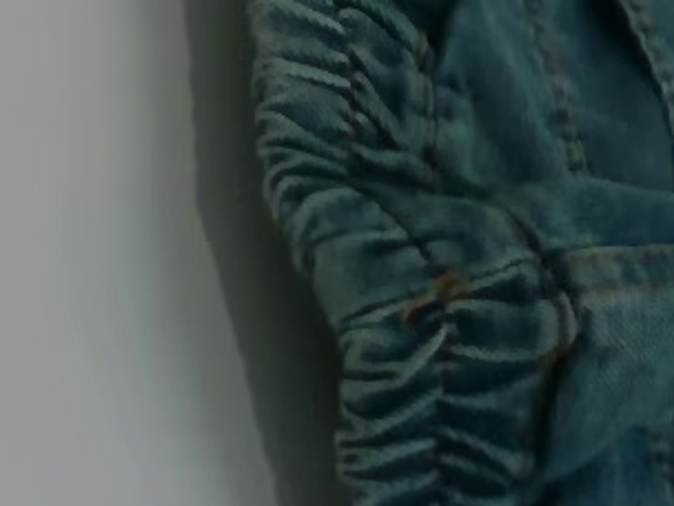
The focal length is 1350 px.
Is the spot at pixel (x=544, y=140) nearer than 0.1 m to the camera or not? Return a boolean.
False
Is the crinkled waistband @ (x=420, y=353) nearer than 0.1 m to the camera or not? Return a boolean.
False
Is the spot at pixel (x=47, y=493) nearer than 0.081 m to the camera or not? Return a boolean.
False
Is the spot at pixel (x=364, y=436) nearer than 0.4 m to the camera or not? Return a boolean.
True
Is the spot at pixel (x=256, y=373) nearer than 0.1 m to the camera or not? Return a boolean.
False
